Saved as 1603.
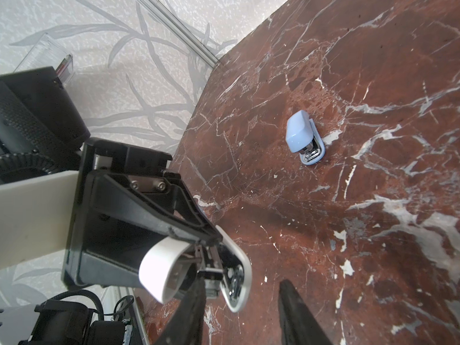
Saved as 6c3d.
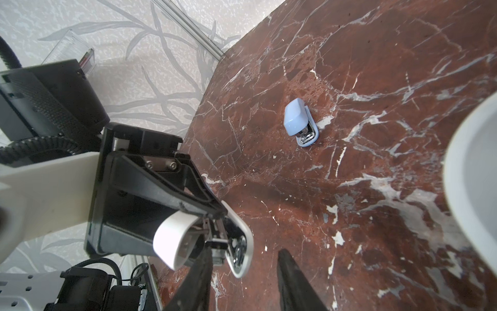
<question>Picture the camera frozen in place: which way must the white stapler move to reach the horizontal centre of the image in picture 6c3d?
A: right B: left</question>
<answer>A: right</answer>
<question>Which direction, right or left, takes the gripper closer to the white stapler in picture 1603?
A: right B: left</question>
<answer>B: left</answer>
